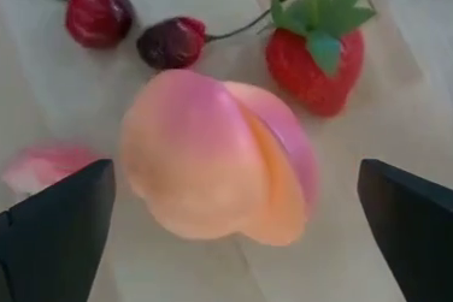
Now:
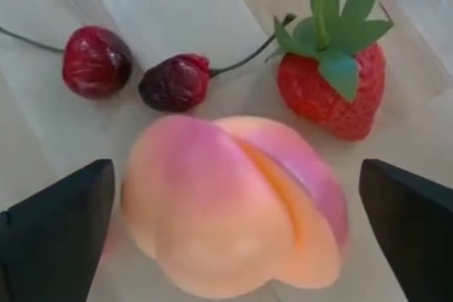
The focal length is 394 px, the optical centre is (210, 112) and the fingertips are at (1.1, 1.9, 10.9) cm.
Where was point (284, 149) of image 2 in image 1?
[274, 116]
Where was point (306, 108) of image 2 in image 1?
[289, 80]
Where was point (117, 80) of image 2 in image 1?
[117, 32]
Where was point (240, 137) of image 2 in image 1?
[238, 99]
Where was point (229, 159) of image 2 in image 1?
[226, 118]
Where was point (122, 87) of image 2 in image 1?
[120, 40]
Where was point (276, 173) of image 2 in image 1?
[265, 136]
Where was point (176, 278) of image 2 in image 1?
[160, 217]
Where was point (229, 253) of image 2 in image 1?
[213, 200]
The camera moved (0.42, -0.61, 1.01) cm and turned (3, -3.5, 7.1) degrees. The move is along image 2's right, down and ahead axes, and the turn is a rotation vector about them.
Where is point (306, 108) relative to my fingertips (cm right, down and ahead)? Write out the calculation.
Match in image 1: (289, 80)
Lens distortion: small
Without the rotation = (289, 80) rotated by (-3, 3.5, -7.1) degrees = (311, 89)
Shift in y = 89 - 108 = -19 px
Pixels from centre = 89 - 112 = -23 px
Depth = (focal length * move down - pixels from centre * move ahead) / shift = (394 * (-0.61) - (-23) * 1.01) / (-19) = (-240.34 - (-23.23)) / (-19) = -217.11 / (-19) = 11.4 cm
Right of the camera = (x - centre x) * depth / focal length = (306 - 210) * 11.4 / 394 = 2.8 cm
Down from the camera = (y - centre y) * depth / focal length = (108 - 112) * 11.4 / 394 = -0.1 cm
From the fingertips = (right, down, depth) - fingertips = (2.8, -0.1, 11.4) - (1.1, 1.9, 10.9) = (1.7, -2.0, 0.5) cm
Would the fingertips close on that exact spot? maybe
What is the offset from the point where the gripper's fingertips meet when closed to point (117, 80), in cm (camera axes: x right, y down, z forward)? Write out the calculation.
Match in image 1: (117, 32)
Lens distortion: small
Without the rotation = (117, 32) rotated by (-3, 3.5, -7.1) degrees = (135, 64)
Shift in x = 135 - 117 = 18 px
Pixels from centre = 135 - 210 = -75 px
Depth = (focal length * move right - pixels from centre * move ahead) / shift = (394 * 0.42 - (-75) * 1.01) / 18 = (165.48 - (-75.75)) / 18 = 241.23 / 18 = 13.4 cm
Right of the camera = (x - centre x) * depth / focal length = (117 - 210) * 13.4 / 394 = -3.2 cm
Down from the camera = (y - centre y) * depth / focal length = (80 - 112) * 13.4 / 394 = -1.1 cm
From the fingertips = (right, down, depth) - fingertips = (-3.2, -1.1, 13.4) - (1.1, 1.9, 10.9) = (-4.3, -3.0, 2.5) cm
Would the fingertips close on that exact spot? no
